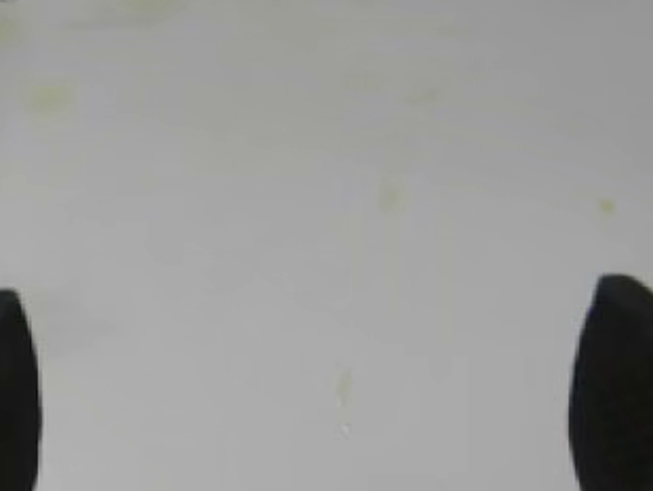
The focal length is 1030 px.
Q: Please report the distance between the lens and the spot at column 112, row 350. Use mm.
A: Roughly 345 mm
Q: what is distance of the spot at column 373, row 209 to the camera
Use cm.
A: Roughly 38.0 cm
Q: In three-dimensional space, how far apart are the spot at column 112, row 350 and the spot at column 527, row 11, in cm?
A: Roughly 23.0 cm
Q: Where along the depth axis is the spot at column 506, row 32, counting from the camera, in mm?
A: Roughly 434 mm
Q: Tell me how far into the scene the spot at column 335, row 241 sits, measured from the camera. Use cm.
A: Roughly 37.2 cm
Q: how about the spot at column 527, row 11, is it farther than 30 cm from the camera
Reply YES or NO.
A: YES
